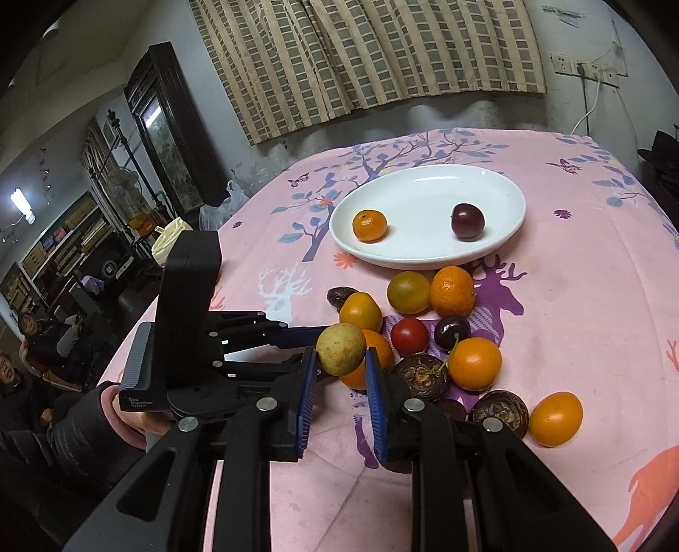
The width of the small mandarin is 4 centimeters.
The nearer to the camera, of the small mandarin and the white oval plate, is the white oval plate.
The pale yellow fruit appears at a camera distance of 12 centimeters.
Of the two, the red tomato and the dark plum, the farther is the dark plum.
